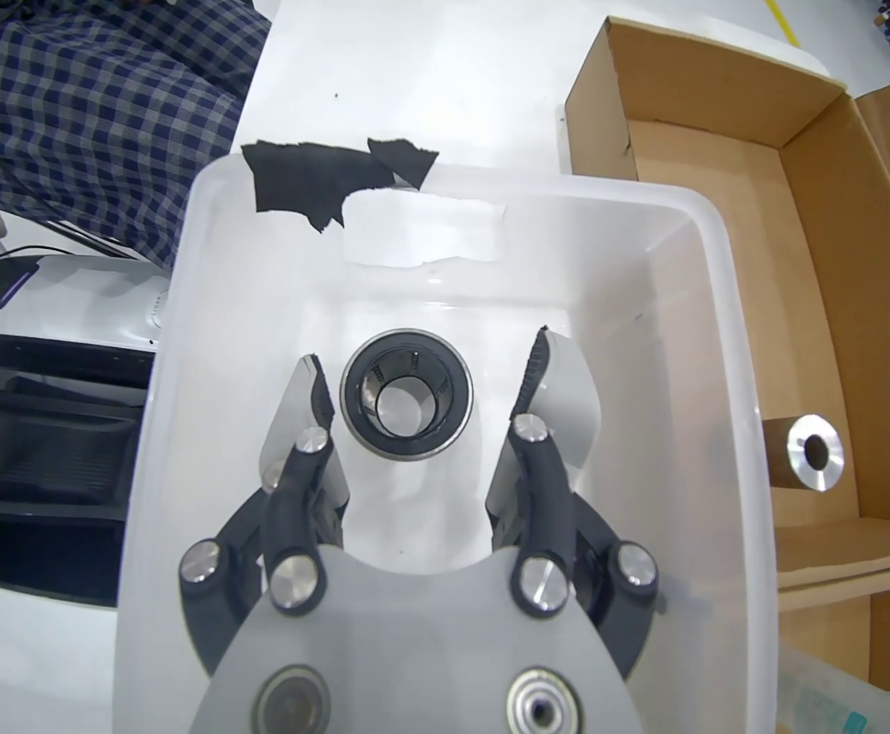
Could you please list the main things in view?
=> Gripper, plastic bin, ring-shaped part, cardboard box, metal cylinder, black tape, checked fabric
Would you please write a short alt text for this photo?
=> An open two-fingered gripper reaches towards a round, hollow part in a white plastic bin.
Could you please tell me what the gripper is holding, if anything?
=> Nothing; its fingers are open
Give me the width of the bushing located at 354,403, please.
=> To fit around the bushing located at 354,403, the fingers should spread 49 mm.
